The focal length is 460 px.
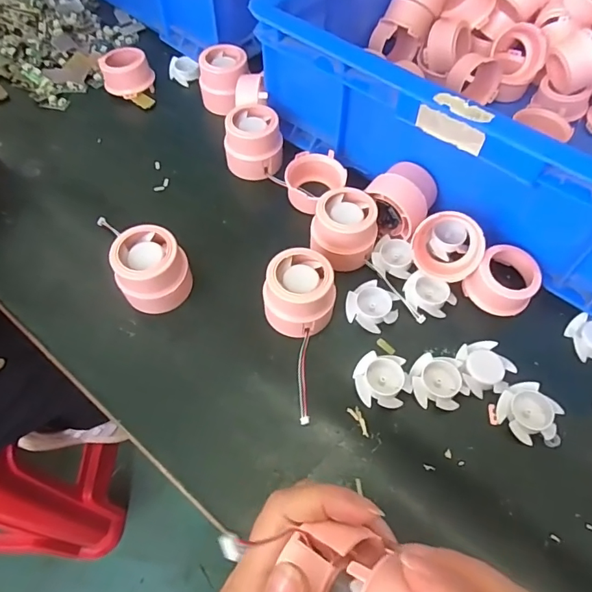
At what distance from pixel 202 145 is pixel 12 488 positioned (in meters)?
0.56

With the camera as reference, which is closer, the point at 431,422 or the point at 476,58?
the point at 431,422

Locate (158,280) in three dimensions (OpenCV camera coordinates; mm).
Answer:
(-101, -12, 340)

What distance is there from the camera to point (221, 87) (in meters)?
0.47

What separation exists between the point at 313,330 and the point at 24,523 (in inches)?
26.71

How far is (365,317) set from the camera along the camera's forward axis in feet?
1.17

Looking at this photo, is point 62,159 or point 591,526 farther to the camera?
point 62,159

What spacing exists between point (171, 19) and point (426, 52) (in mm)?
275

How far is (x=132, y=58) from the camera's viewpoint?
18.81 inches

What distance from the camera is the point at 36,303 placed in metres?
0.36

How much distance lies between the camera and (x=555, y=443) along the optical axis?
315 mm

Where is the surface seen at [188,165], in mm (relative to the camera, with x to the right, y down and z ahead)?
(-105, -128, 450)

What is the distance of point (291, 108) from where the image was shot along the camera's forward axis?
42.7 centimetres

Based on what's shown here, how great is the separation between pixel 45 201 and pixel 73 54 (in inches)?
8.00

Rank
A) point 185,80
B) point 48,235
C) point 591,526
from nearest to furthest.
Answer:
point 591,526, point 48,235, point 185,80

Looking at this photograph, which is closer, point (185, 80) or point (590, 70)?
point (590, 70)

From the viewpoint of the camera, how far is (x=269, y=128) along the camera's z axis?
41.4cm

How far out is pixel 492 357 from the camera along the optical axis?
33.7 centimetres

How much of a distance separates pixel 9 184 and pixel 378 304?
35.3 cm

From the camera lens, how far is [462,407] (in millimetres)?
329

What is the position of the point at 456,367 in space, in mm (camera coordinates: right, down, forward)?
(116, 52, 333)

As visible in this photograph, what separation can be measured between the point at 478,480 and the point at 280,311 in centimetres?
17.4

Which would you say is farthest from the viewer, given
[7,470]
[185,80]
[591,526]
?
[7,470]
